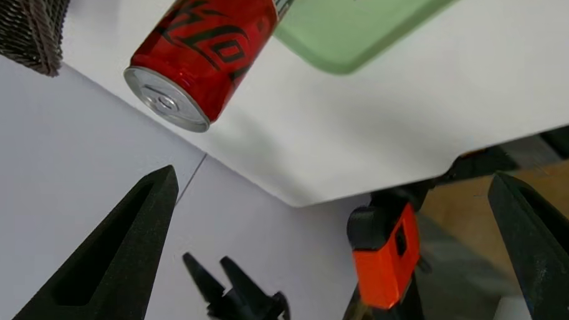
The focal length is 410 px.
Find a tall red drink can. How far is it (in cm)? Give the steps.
Location: (192, 58)
Endpoints: (173, 5), (255, 59)
Size in the image = √((255 - 173)² + (59 - 5)²) = 98 px
Actual size ≈ 5.2 cm
Distance from the camera = focal length × actual size / size in the image = 410 × 5.2 / 98 = 21.8 cm
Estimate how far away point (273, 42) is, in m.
0.381
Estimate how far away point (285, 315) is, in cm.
47.5
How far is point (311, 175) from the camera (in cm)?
62.4
